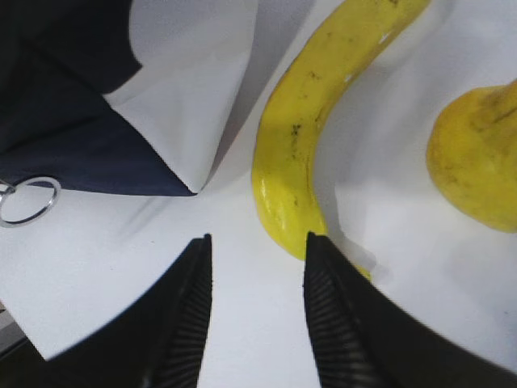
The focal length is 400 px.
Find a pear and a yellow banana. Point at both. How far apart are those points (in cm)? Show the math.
Pear: at (477, 161), depth ≈ 17.4 cm
Yellow banana: at (296, 137), depth ≈ 20.0 cm
Gap across the image ≈ 7.8 cm
Depth gap = 20.0 - 17.4 = 2.6 cm
Total distance = sqrt(gap across the image^2 + depth gap^2) = sqrt(7.8^2 + 2.6^2) = 8.2 cm
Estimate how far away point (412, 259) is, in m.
0.22
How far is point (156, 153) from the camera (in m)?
0.17
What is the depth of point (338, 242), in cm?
22.7
